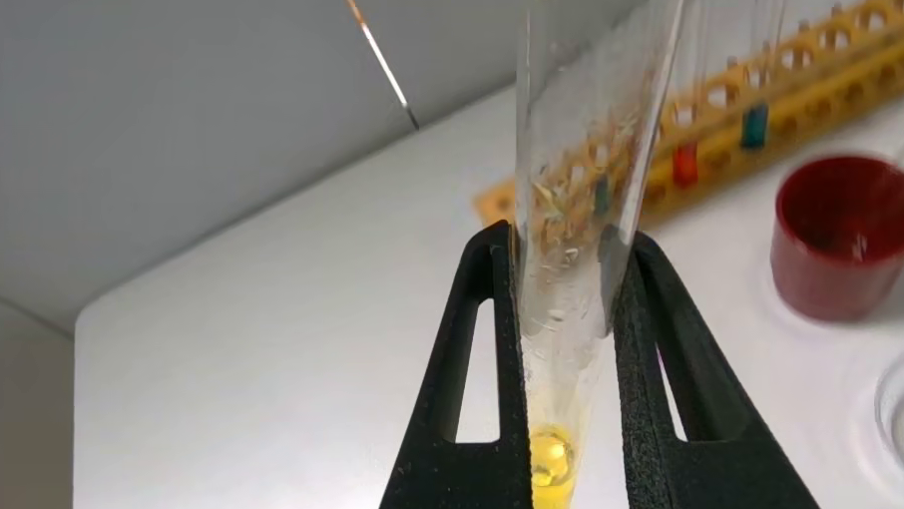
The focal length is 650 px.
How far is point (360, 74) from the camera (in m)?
0.580
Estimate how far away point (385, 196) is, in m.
0.603
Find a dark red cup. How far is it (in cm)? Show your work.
Position in the image: (849, 229)
Opposite edges: (841, 321), (857, 155)
Apparent size = sqrt((857 - 841)**2 + (321 - 155)**2) = 167 px
True size ~ 10.7 cm
Depth = focal length * true size / apparent size = 650 * 10.7 / 167 = 41.6 cm
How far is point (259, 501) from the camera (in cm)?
47.7
